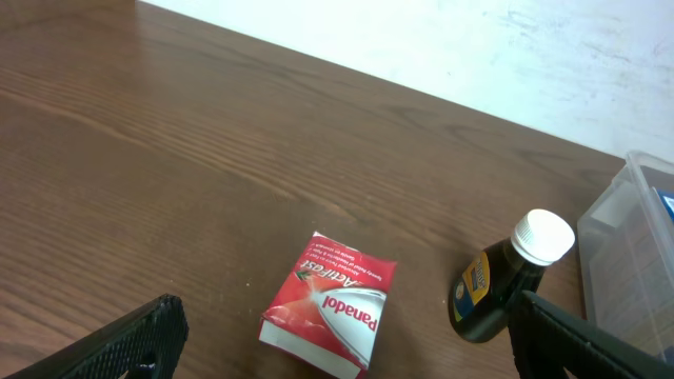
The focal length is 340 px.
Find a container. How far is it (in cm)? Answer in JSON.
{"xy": [626, 224], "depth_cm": 30.5}
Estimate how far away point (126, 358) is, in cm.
7.2
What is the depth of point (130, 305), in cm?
22.9
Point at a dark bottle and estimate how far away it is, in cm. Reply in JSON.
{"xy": [503, 273], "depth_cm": 22.3}
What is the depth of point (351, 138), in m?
0.439
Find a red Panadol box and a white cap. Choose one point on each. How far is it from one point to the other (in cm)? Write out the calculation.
Red Panadol box: pixel (321, 321), depth ≈ 21.6 cm
White cap: pixel (543, 237), depth ≈ 20.3 cm
Difference in the image plane ≈ 14.4 cm
Depth difference = 21.6 - 20.3 = 1.3 cm
Distance = √(difference in the image plane² + depth difference²) = √(14.4² + 1.3²) = 14.5 cm
